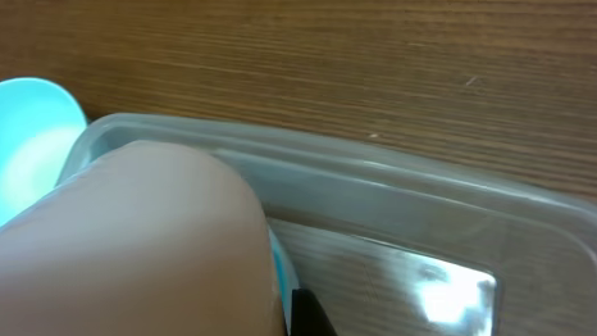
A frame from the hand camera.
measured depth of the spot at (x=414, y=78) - 24.6 cm
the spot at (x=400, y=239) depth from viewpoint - 21.6 cm
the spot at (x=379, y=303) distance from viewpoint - 21.1 cm
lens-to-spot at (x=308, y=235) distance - 22.6 cm
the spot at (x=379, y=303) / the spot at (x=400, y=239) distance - 3.4 cm
